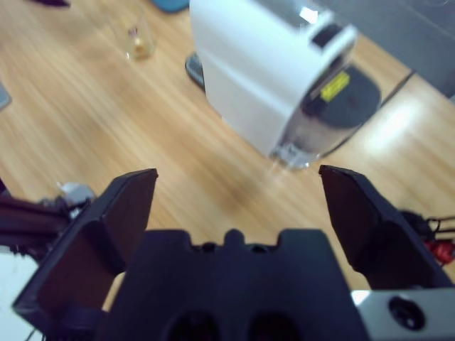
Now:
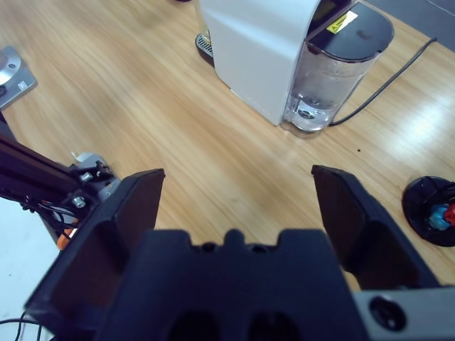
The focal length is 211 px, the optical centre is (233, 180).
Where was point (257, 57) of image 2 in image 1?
[251, 103]
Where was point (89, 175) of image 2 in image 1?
[78, 213]
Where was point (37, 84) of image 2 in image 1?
[11, 101]
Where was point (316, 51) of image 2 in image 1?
[309, 113]
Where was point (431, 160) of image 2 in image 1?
[401, 193]
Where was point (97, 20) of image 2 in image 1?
[75, 29]
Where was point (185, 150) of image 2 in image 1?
[177, 181]
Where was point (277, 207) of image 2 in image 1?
[266, 239]
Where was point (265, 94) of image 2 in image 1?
[257, 132]
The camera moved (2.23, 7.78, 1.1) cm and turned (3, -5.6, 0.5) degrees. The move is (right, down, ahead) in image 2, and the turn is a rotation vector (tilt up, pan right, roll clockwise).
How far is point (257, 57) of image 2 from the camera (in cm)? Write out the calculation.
Match in image 1: (251, 103)
Lens distortion: small
Corrected for the turn = (251, 103) rotated by (-3, 5.6, -0.5) degrees = (271, 114)
Shift in y = 114 - 57 = 57 px
Pixels from centre = 114 - 180 = -66 px
Depth = (focal length × move down - pixels from centre × move ahead) / shift = (211 × 7.78 - (-66) × 1.1) / 57 = (1641.58 - (-72.6)) / 57 = 1714.18 / 57 = 30.1 cm
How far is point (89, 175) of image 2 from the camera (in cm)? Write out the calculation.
Match in image 1: (78, 213)
Lens distortion: small
Corrected for the turn = (78, 213) rotated by (-3, 5.6, -0.5) degrees = (107, 223)
Shift in y = 223 - 175 = 48 px
Pixels from centre = 223 - 180 = 43 px
Depth = (focal length × move down - pixels from centre × move ahead) / shift = (211 × 7.78 - 43 × 1.1) / 48 = (1641.58 - 47.3) / 48 = 1594.28 / 48 = 33.2 cm
